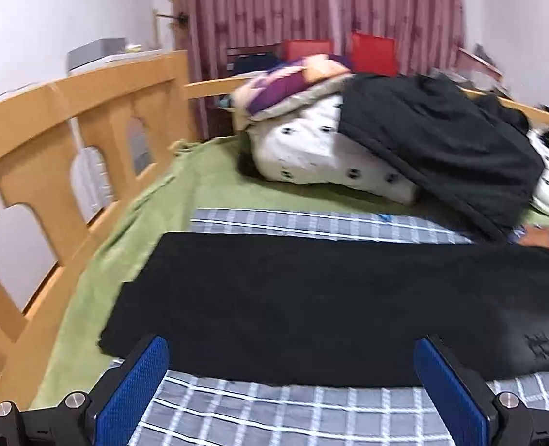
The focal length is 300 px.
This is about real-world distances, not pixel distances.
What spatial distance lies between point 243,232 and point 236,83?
662mm

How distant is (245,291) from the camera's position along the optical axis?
46.9 cm

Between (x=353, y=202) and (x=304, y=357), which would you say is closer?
(x=304, y=357)

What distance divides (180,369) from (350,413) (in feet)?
0.76

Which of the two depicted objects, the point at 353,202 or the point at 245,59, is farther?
the point at 245,59

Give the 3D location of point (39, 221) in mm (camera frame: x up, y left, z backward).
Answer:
(15, 416, -408)

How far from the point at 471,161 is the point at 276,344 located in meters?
0.54

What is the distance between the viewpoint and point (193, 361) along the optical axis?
1.195ft

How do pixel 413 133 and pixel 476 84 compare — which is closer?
pixel 413 133

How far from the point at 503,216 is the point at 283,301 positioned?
1.645 feet

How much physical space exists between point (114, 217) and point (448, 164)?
763 millimetres

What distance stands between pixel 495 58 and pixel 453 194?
2.05 meters

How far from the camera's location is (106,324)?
39.7 centimetres

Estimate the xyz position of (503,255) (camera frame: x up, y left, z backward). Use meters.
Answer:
(-0.055, -0.463, -0.474)

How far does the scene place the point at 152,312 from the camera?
1.382 ft

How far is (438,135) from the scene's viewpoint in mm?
556

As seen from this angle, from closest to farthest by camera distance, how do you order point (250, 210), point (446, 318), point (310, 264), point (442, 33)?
point (446, 318) → point (310, 264) → point (250, 210) → point (442, 33)

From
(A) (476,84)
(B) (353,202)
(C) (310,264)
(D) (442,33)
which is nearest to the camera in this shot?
(C) (310,264)

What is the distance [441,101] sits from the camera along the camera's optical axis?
0.59 metres

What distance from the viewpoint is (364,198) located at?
71.5cm

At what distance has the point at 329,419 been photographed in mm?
288

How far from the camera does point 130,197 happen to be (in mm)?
732

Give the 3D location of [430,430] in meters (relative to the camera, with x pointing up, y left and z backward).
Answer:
(-0.241, -0.182, -0.253)
